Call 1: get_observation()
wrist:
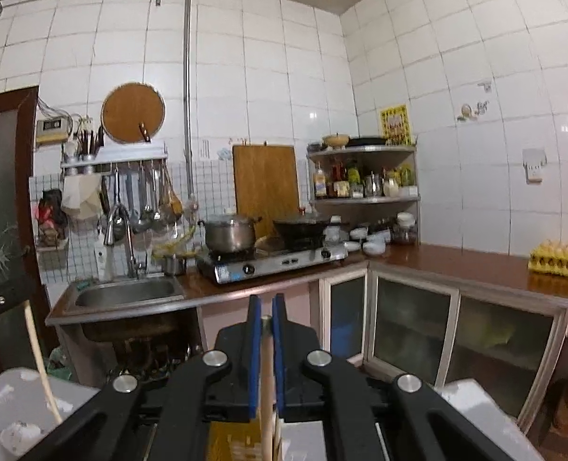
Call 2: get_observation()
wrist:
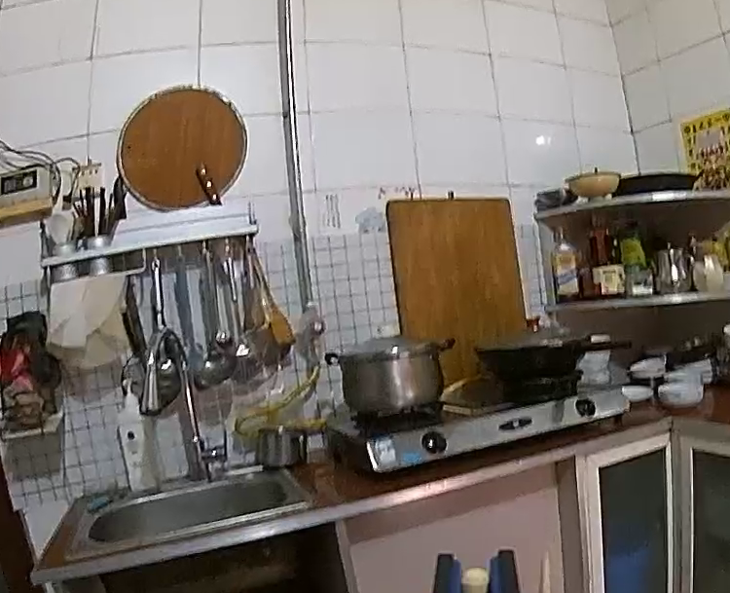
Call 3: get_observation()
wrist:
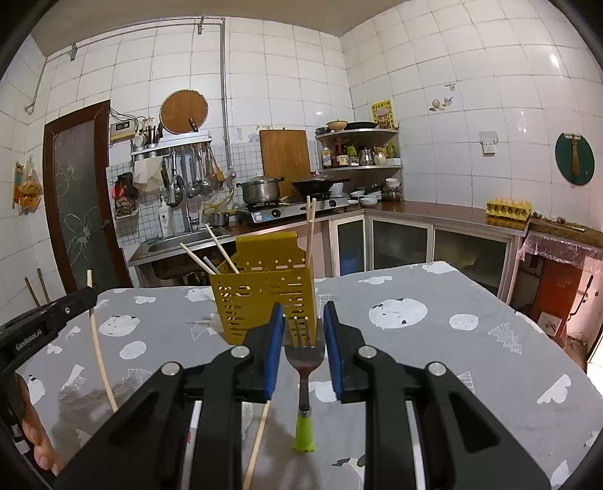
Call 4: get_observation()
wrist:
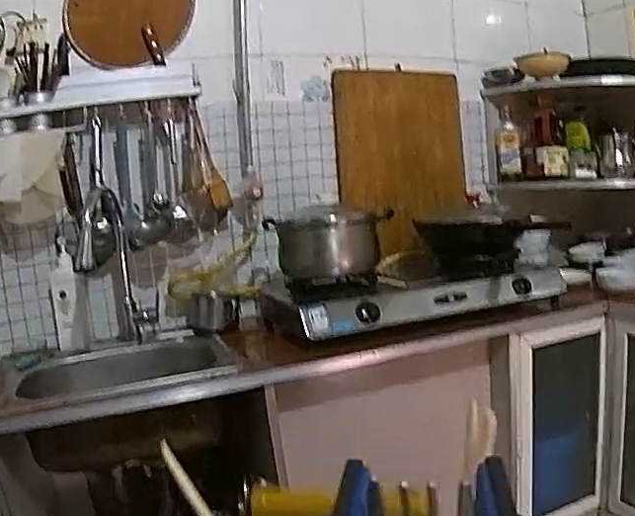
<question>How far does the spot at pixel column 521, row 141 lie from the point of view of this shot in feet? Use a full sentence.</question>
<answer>The spot at pixel column 521, row 141 sits 6.3 ft from the camera.</answer>
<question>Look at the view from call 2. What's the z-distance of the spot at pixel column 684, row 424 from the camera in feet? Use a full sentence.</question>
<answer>The z-distance from the camera to the spot at pixel column 684, row 424 is 4.4 ft.</answer>
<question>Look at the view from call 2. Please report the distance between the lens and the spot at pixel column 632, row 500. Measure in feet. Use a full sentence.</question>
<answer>Measured from the camera, the spot at pixel column 632, row 500 is 4.4 ft away.</answer>
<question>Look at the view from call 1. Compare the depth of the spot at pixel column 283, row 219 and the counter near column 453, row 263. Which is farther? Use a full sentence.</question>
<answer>Between the spot at pixel column 283, row 219 and the counter near column 453, row 263, the object deeper in the scene is the spot at pixel column 283, row 219.</answer>
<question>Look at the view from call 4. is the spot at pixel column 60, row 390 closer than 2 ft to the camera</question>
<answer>no</answer>
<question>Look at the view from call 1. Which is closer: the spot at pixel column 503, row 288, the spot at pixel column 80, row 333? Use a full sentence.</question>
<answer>Of the spot at pixel column 503, row 288 and the spot at pixel column 80, row 333, the camera is closer to the spot at pixel column 503, row 288.</answer>
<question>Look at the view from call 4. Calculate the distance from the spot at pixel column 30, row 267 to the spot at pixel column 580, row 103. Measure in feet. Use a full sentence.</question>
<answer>Between the spot at pixel column 30, row 267 and the spot at pixel column 580, row 103, the distance is 5.8 ft.</answer>
